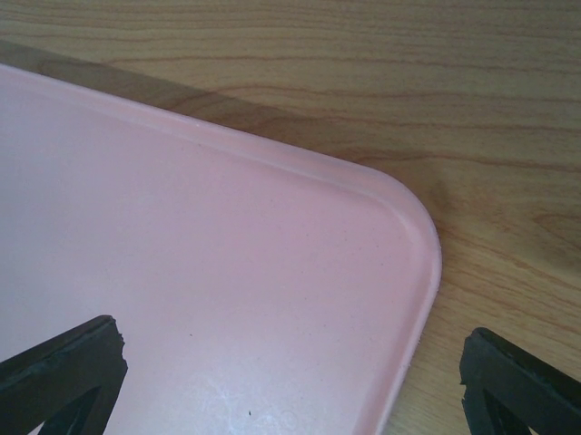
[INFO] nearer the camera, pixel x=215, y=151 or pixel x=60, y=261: pixel x=215, y=151
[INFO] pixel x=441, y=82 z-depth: 0.13 m
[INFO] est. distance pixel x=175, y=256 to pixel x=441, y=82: 0.14 m
